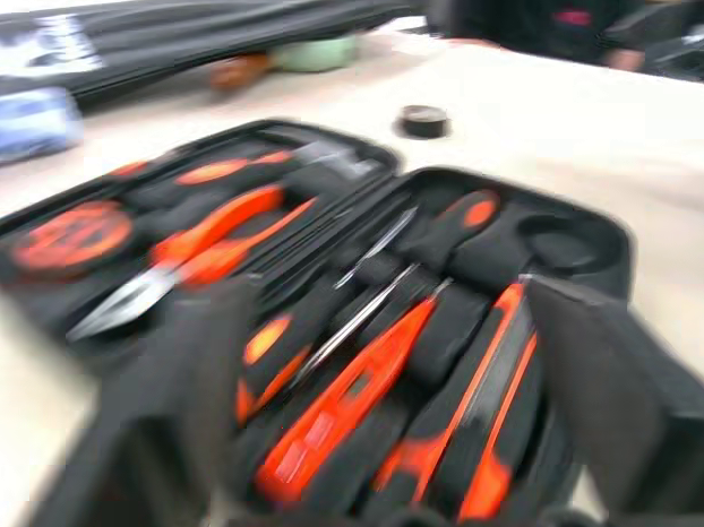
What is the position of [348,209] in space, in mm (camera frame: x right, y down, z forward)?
(-2, -31, 264)

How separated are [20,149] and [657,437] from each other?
1.448 ft

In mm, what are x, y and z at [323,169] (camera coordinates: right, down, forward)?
(-20, -66, 313)

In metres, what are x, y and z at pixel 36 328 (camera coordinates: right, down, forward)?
(-0.127, 0.026, 0.179)

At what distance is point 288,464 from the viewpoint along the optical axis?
142mm

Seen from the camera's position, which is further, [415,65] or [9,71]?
[415,65]

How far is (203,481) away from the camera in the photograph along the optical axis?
77 millimetres

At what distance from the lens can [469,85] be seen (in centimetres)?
56.9

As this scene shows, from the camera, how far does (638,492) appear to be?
0.069 m

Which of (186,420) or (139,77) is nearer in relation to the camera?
(186,420)

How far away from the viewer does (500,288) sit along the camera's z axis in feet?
0.741

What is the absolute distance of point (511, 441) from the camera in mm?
152

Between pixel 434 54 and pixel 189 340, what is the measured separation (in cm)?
73.3

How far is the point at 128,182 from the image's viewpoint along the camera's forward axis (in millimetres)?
282

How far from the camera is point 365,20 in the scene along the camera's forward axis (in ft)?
2.000

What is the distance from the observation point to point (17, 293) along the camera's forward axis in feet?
0.641

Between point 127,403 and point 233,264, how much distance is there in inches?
6.23

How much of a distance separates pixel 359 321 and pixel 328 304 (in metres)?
0.016

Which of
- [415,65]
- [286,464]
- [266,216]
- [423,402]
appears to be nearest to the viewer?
[286,464]

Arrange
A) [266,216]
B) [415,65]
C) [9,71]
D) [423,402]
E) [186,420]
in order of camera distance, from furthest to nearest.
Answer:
[415,65] > [9,71] > [266,216] > [423,402] > [186,420]

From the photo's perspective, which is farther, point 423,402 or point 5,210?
point 5,210

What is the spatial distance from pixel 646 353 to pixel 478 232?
19.0 cm

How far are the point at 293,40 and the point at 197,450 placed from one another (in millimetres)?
567
